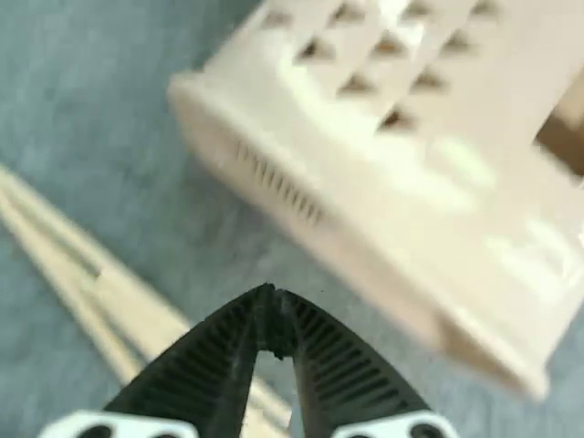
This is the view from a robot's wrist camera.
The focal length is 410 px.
Has point [415, 381] got more than 390 mm of space between it and the camera? Return a boolean.
Answer: False
Has point [162, 202] got more than 300 mm of space between it and the camera? Return a boolean.
Answer: False
Has point [210, 278] got more than 440 mm of space between it and the camera? Return a boolean.
Answer: False
